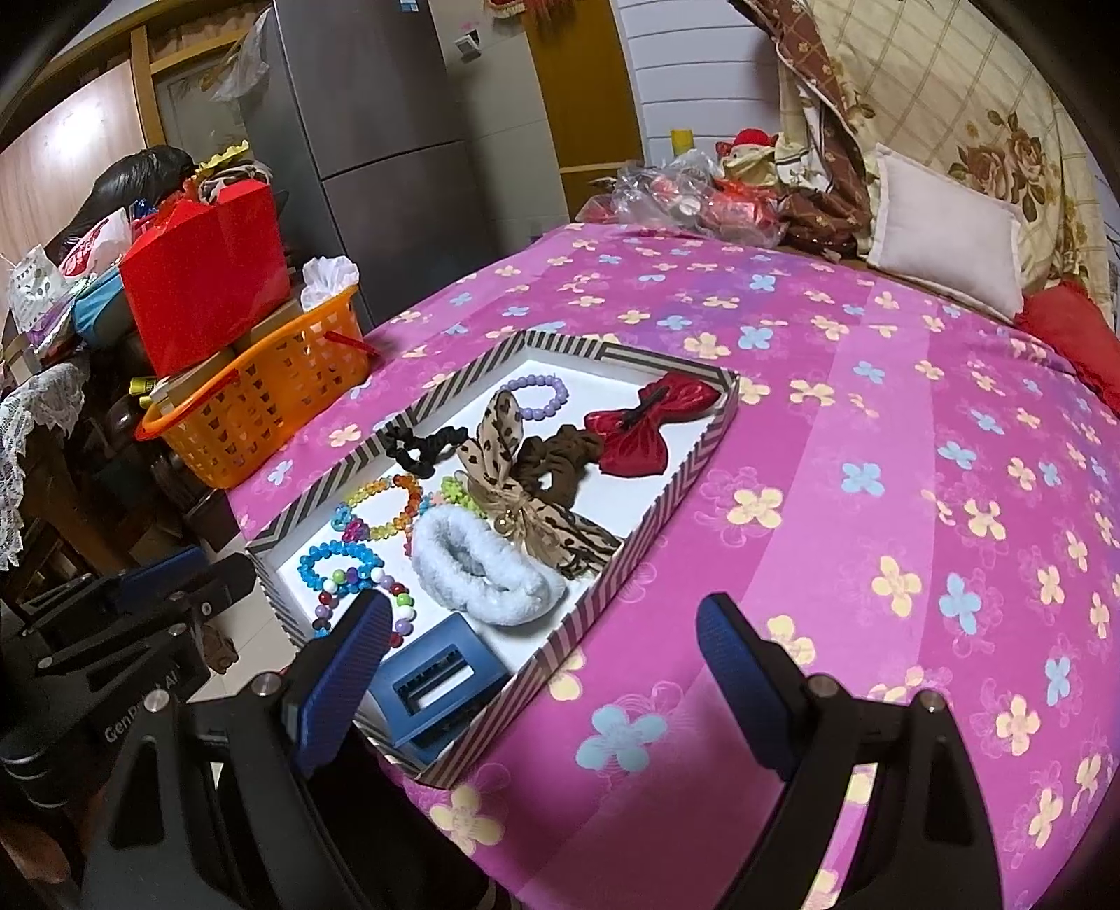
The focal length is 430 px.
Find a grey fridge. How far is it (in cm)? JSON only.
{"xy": [414, 216], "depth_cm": 110.1}
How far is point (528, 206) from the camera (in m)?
1.440
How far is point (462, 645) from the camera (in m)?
0.195
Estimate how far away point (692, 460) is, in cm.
24.9
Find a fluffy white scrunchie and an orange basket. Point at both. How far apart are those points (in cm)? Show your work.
Fluffy white scrunchie: at (491, 586), depth ≈ 20.7 cm
Orange basket: at (293, 374), depth ≈ 41.9 cm
Offset in the image plane ≈ 30.9 cm
Depth offset = 41.9 - 20.7 = 21.2 cm
Total distance = √(offset in the image plane² + depth offset²) = √(30.9² + 21.2²) = 37.5 cm
